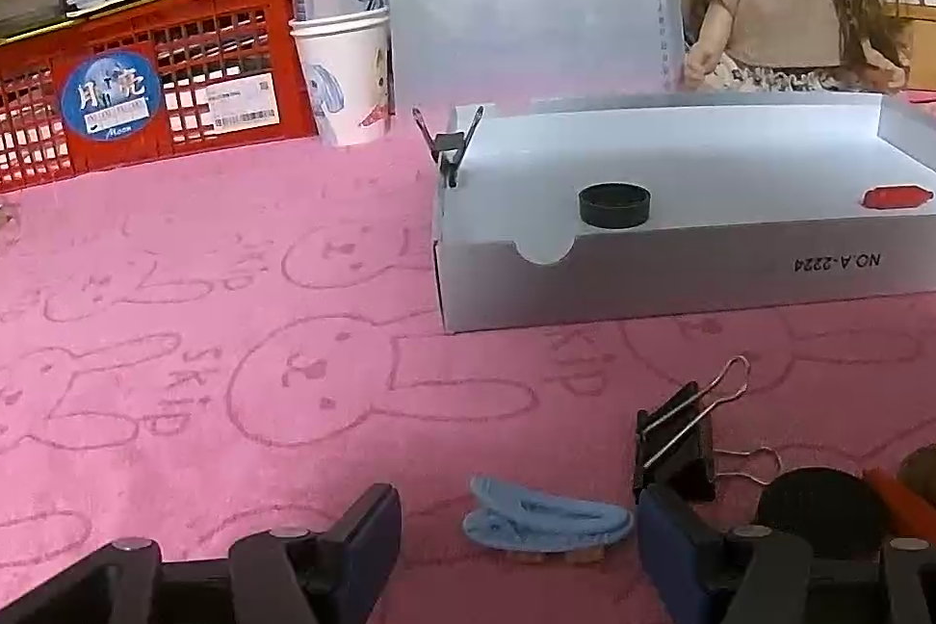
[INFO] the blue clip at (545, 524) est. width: 1.5 cm
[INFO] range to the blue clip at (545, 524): 16.6 cm
